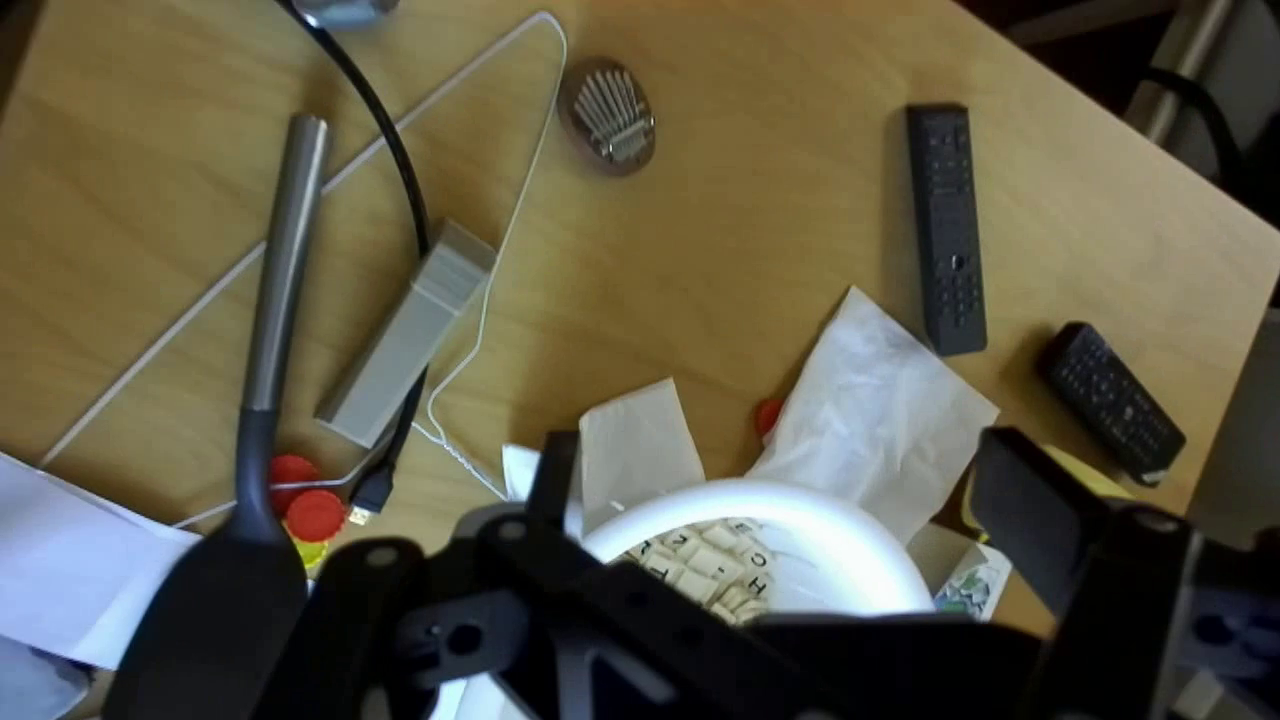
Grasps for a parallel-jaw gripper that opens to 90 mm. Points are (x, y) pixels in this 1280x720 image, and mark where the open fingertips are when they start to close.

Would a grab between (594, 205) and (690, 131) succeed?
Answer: No

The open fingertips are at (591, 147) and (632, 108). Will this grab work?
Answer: No

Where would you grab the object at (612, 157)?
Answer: [[558, 153], [652, 88]]

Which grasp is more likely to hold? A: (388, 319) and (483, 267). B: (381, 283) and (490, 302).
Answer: B

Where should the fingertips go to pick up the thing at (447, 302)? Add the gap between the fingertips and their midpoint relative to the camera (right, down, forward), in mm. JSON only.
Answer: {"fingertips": [[365, 309], [449, 359]], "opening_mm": 53, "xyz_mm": [-135, -18, 418]}

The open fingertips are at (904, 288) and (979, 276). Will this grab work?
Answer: Yes

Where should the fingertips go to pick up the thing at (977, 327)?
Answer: [[894, 250], [982, 230]]

